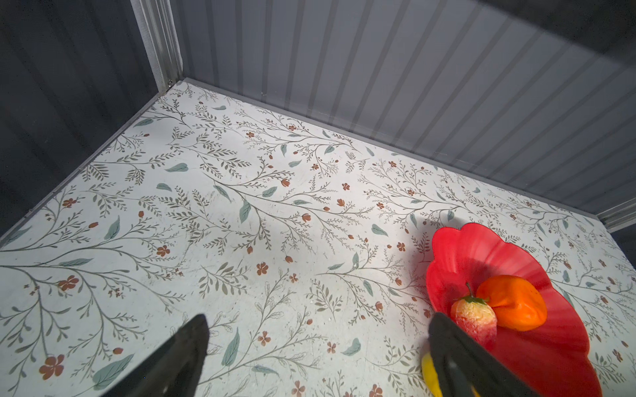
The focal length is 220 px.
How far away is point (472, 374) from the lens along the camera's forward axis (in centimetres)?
6.9

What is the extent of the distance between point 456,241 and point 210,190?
1.361 feet

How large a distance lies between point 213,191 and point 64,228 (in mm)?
173

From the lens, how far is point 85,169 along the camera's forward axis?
0.323 m

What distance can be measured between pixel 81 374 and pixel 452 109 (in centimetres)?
68.1

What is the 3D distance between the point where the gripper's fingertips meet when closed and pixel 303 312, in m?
0.218

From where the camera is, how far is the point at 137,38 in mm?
424

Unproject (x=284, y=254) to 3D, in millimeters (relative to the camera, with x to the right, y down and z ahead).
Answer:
(-50, 78, 328)

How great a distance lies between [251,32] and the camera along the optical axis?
0.441 m

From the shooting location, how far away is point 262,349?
10.23 inches

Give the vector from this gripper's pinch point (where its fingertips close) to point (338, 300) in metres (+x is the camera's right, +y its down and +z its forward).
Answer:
(0.029, 0.083, 0.218)

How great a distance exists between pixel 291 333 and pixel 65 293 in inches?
9.91

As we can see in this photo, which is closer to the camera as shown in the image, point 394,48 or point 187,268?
point 187,268

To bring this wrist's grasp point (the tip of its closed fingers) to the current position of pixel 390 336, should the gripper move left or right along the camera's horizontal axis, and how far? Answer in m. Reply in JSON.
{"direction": "right", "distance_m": 0.099}

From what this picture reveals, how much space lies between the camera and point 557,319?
0.343 meters

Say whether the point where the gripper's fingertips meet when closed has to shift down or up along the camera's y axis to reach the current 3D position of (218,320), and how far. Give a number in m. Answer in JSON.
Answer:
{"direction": "down", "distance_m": 0.084}

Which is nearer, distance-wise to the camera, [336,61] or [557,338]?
[557,338]

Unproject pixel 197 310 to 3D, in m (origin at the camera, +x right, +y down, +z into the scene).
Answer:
(-0.143, 0.124, 0.264)

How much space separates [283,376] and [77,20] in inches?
20.76

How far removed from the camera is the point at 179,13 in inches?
17.17

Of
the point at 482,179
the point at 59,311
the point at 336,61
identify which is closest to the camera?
the point at 59,311

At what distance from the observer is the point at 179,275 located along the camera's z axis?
279 millimetres

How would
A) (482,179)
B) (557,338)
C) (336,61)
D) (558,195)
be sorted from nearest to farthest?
(557,338), (336,61), (482,179), (558,195)

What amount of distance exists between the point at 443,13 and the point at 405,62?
85 mm

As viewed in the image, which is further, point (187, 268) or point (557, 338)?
point (557, 338)

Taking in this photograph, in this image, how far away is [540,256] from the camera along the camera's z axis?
0.463m

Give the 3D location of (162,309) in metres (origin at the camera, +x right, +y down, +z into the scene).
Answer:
(-0.180, 0.119, 0.257)
